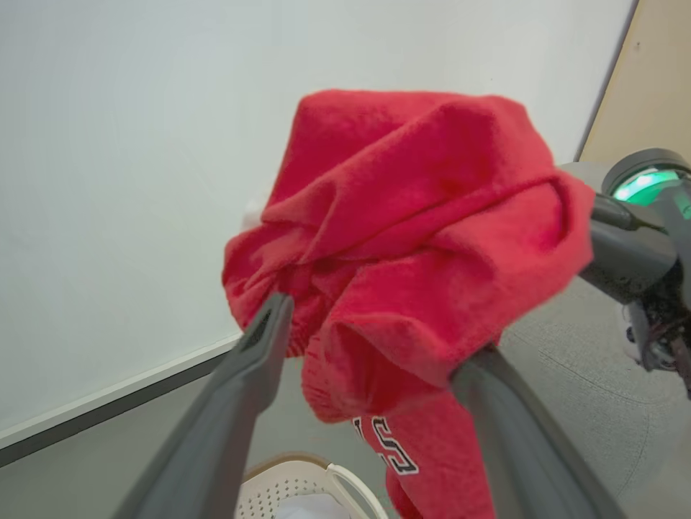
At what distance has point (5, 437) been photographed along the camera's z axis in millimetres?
520

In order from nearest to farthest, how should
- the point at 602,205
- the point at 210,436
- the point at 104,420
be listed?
1. the point at 210,436
2. the point at 602,205
3. the point at 104,420

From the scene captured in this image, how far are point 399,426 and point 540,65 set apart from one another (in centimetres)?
123.6

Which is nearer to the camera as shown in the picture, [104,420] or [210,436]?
[210,436]

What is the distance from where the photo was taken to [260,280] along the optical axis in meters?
0.129

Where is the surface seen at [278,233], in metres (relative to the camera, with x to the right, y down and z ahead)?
(-0.025, -0.010, 0.131)

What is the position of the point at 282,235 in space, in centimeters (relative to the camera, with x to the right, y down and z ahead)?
(-2.3, -0.9, 13.0)

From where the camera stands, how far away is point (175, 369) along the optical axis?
676mm

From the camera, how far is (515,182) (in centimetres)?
9.1

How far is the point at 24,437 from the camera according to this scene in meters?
0.538

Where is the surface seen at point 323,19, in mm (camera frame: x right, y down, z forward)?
(-35, -390, 582)

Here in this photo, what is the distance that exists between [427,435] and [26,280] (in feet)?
1.885

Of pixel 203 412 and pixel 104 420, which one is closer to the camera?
pixel 203 412

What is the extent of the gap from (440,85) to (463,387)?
0.856 meters

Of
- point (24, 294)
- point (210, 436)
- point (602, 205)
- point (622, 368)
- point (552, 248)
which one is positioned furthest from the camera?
point (24, 294)

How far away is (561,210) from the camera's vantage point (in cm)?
9.5

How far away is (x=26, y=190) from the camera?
1.422 ft

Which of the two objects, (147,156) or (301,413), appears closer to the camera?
(147,156)

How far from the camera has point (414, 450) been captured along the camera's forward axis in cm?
13.4

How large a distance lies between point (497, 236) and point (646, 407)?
425 mm

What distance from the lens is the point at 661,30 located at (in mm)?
1010

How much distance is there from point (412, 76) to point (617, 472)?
2.461 ft

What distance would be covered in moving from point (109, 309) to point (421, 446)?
58.6cm
